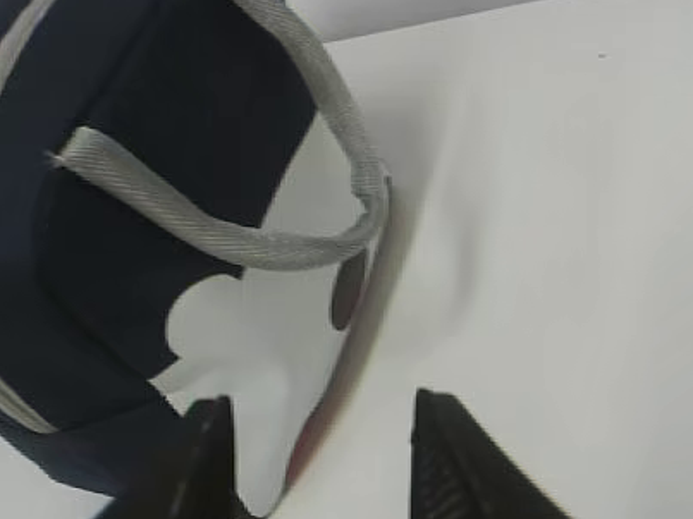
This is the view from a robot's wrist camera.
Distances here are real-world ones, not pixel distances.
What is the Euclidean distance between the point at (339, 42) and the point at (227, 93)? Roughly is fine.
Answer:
approx. 35 centimetres
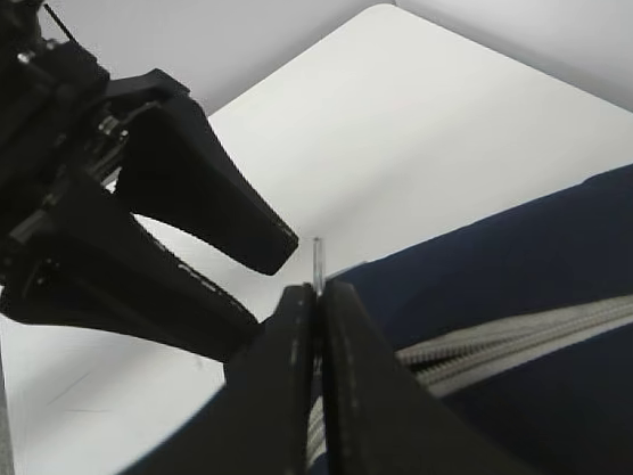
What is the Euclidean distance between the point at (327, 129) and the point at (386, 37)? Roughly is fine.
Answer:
approx. 17 centimetres
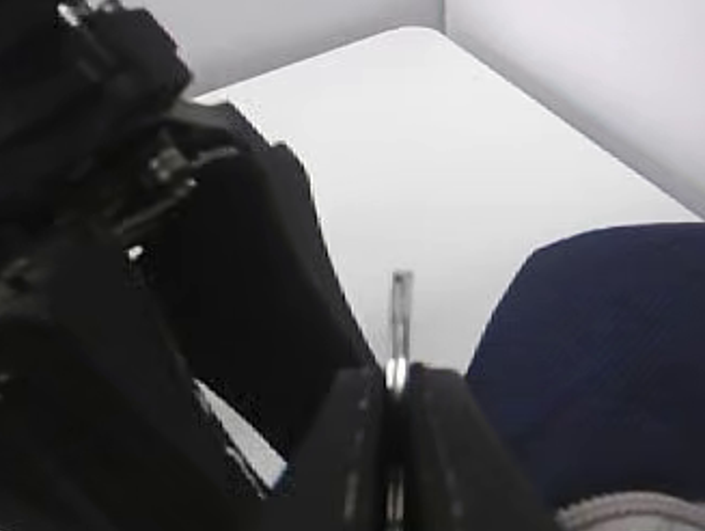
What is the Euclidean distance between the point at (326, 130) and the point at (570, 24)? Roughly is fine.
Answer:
approx. 19 centimetres
